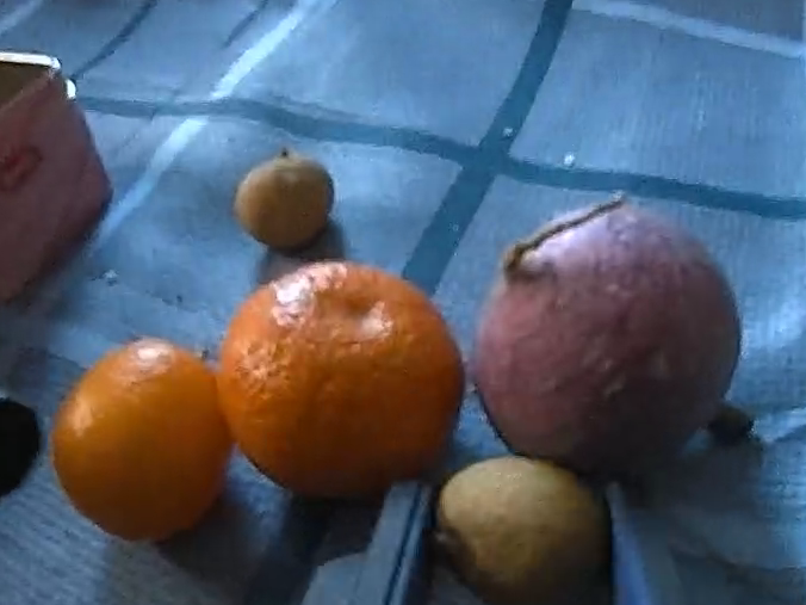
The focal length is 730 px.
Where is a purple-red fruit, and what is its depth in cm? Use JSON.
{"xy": [609, 318], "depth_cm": 11.3}
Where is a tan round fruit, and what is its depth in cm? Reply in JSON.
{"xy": [518, 528], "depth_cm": 10.6}
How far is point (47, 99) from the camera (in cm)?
17.6
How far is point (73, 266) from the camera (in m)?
0.19
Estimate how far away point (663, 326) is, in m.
0.11
